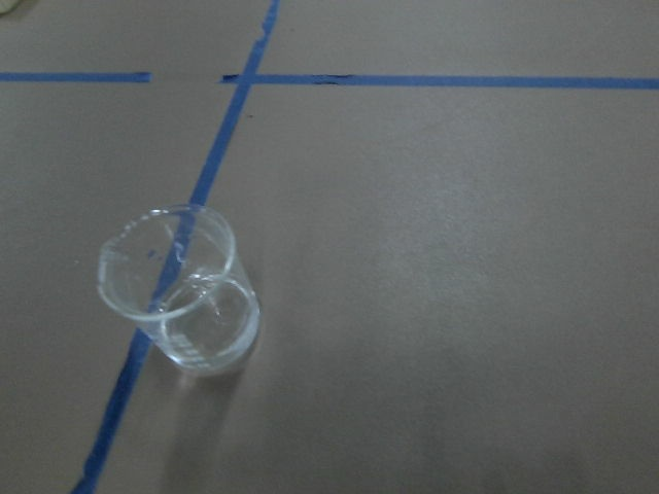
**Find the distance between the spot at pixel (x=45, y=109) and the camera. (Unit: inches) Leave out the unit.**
12.9

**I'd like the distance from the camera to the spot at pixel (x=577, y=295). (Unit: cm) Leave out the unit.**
21.5

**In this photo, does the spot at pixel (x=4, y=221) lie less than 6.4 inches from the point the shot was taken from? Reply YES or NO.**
NO.

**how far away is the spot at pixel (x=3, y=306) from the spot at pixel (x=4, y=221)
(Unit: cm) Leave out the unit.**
5.9

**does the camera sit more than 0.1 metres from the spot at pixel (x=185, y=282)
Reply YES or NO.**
YES.

